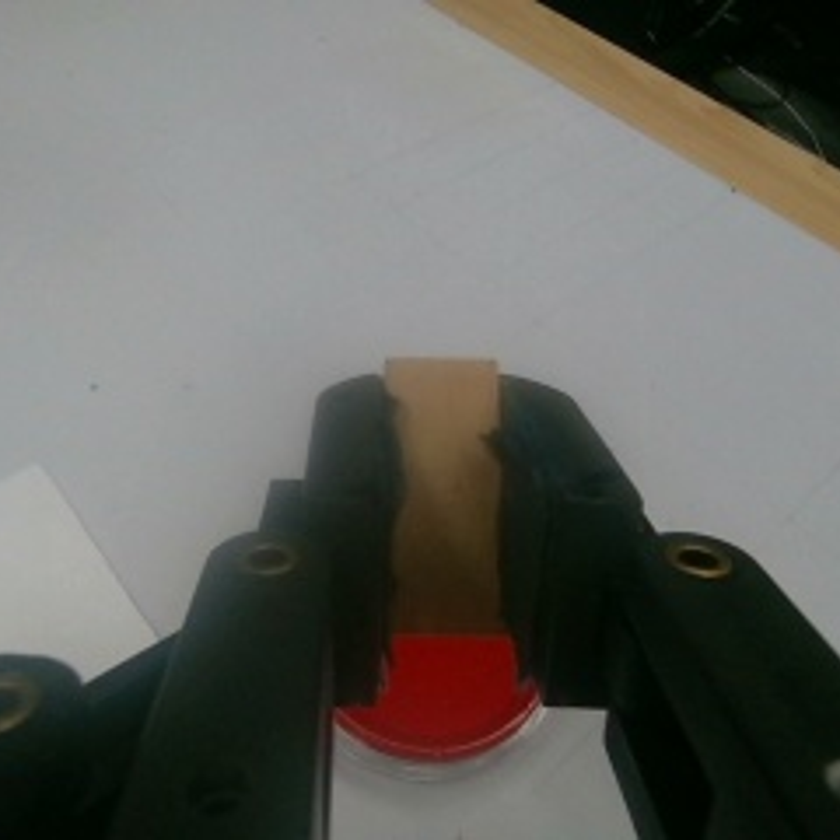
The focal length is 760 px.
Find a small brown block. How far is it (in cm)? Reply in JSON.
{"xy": [442, 390], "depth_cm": 10.0}
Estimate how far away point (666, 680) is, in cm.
6.2
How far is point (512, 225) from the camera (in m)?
0.352
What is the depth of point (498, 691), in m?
0.210
